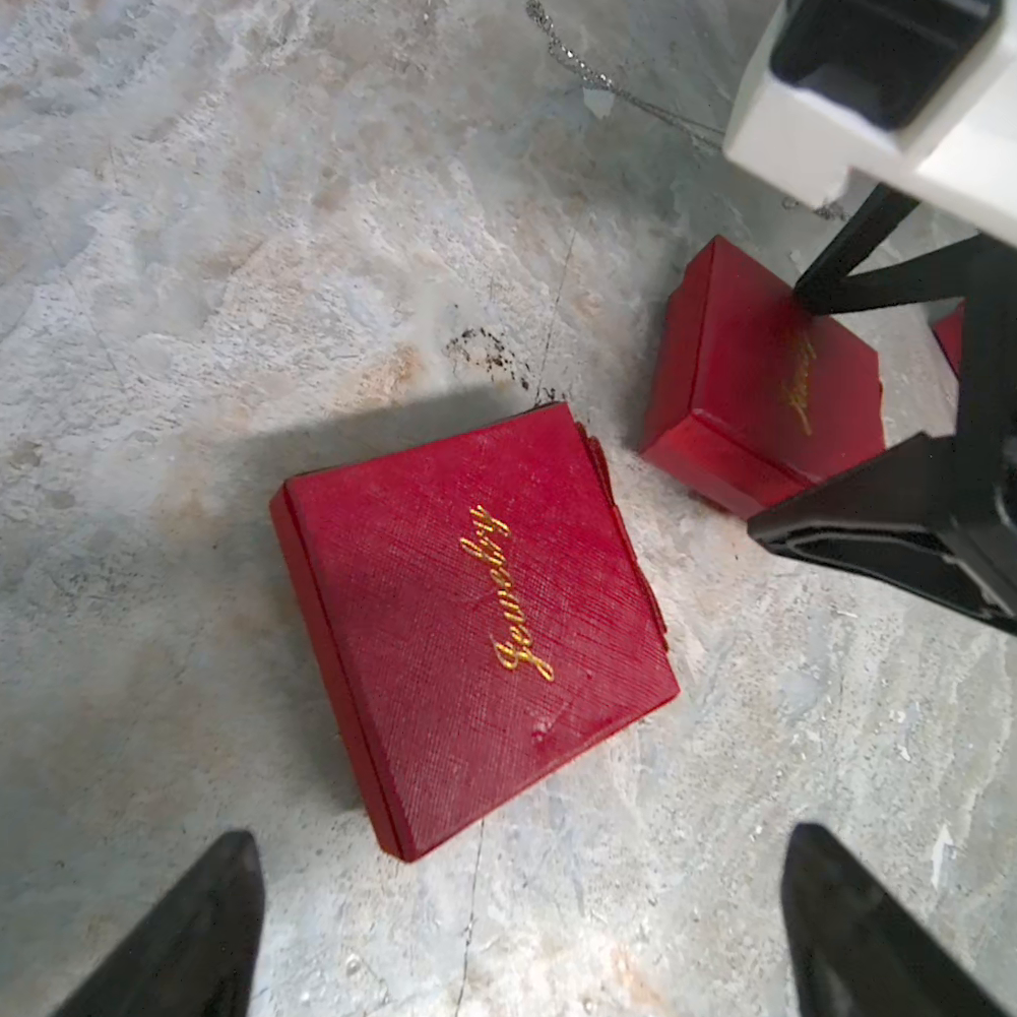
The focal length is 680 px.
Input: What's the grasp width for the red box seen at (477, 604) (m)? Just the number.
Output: 0.088
